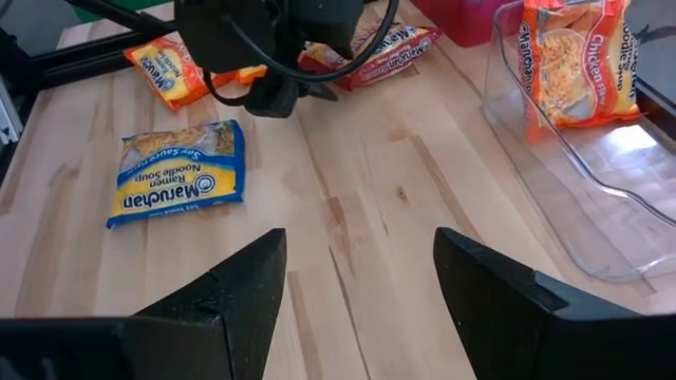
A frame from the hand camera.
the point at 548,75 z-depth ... 33.7cm
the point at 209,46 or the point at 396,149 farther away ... the point at 396,149
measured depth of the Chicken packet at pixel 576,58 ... 32.8cm
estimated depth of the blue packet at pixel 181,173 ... 34.8cm
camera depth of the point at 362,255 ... 30.9cm
